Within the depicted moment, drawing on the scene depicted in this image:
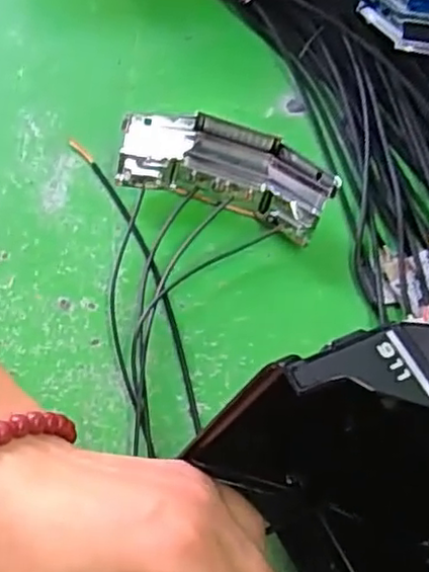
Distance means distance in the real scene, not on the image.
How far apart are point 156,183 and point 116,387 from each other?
100 mm

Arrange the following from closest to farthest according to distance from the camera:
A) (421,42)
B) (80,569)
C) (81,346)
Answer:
(80,569) → (81,346) → (421,42)

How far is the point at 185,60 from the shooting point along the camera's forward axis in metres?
0.37

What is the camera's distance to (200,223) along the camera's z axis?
12.91 inches

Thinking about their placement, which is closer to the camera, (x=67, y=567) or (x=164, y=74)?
(x=67, y=567)

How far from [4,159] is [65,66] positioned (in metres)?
0.07

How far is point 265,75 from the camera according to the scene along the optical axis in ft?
1.21

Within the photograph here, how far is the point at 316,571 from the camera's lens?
265 mm

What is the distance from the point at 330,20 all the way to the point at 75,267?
174 mm

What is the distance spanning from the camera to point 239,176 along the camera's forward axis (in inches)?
12.94

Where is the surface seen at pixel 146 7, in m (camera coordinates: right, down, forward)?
(-0.040, -0.149, 0.387)

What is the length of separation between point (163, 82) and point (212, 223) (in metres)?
0.09

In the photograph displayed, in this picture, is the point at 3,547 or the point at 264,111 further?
the point at 264,111

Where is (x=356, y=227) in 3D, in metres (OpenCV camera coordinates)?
(0.064, -0.025, 0.334)

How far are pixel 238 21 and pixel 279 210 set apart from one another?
12.1 centimetres

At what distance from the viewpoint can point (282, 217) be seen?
32.3cm

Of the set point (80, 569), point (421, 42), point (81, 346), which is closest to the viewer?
point (80, 569)

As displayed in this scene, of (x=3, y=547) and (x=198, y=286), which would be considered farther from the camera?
(x=198, y=286)

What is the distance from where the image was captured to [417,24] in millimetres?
349

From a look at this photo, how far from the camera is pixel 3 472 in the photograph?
0.21 m

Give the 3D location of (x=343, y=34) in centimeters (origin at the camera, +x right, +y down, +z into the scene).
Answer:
(6.0, -11.9, 35.7)

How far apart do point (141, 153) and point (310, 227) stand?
85 mm

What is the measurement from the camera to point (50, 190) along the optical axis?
33.3cm
